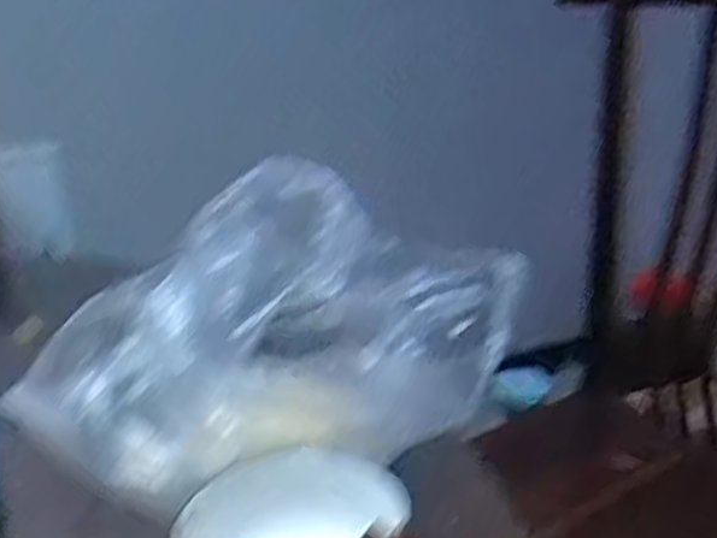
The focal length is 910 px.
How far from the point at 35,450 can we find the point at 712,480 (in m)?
1.164

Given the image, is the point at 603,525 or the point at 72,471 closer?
the point at 72,471

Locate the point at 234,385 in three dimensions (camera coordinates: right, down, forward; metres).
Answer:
(-0.072, 0.068, 0.524)

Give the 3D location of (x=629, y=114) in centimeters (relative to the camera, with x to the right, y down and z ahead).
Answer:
(29.0, -16.5, 98.8)

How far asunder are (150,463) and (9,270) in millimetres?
944

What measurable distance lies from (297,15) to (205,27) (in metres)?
0.152

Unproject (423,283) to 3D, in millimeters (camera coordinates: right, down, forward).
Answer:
(51, 11, 714)

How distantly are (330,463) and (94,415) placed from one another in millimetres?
157

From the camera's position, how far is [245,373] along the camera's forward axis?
0.527 meters

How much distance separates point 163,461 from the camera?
53.0 cm

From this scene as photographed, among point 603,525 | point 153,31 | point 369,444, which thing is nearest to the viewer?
point 369,444

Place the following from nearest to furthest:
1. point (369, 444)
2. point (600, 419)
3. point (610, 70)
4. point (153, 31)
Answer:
1. point (369, 444)
2. point (610, 70)
3. point (153, 31)
4. point (600, 419)

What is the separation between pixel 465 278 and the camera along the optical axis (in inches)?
28.36

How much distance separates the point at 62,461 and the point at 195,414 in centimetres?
10.8

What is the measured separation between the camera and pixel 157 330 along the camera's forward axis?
54.2cm

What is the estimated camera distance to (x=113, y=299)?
601 mm

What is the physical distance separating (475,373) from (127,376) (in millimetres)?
246

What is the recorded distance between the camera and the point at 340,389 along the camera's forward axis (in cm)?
59.4

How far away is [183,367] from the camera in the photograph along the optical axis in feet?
1.689

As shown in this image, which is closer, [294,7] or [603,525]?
[294,7]

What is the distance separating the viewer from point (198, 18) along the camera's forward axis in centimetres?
110.0

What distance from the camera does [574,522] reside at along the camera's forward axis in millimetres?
1299

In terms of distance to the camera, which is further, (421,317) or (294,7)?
(294,7)
